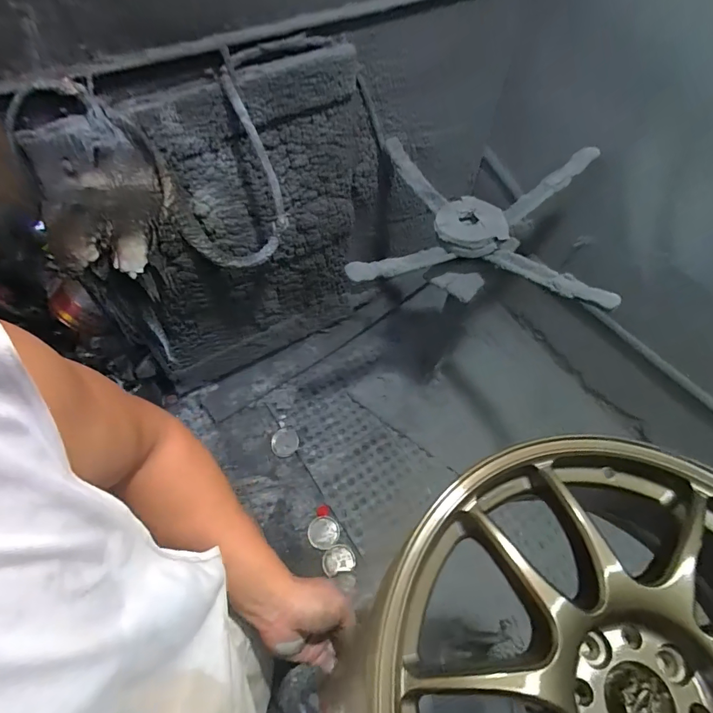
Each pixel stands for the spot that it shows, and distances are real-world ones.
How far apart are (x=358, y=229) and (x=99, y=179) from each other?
2.724 feet

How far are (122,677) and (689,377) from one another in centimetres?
180.5

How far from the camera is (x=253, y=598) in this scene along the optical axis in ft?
1.480

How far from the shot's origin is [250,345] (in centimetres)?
154.7

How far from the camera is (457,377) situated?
1664 mm

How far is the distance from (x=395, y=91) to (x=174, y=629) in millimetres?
1260

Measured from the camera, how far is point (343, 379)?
169.1 centimetres

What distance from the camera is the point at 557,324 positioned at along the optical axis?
5.692ft

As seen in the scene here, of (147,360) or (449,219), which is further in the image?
(147,360)

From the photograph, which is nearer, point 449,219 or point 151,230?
point 151,230

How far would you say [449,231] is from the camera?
40.76 inches

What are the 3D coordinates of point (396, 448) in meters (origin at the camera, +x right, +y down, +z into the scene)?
(0.143, 0.326, 1.533)

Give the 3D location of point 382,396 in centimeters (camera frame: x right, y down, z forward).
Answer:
(9.9, 15.5, 165.7)

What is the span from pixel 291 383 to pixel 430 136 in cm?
98.3

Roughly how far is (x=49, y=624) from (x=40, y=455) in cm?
7.4

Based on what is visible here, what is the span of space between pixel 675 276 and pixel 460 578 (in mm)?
1123

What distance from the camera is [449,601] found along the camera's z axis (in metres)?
1.093

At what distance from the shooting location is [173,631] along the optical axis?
0.902 feet

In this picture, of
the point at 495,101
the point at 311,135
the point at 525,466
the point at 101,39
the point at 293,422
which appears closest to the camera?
the point at 525,466

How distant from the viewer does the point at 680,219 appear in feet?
4.120

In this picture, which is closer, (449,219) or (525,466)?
(525,466)

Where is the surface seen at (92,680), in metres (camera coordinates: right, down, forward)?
(-0.126, 0.154, 0.205)

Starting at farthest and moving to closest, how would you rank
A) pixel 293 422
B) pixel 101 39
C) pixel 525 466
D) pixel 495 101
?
1. pixel 293 422
2. pixel 495 101
3. pixel 101 39
4. pixel 525 466
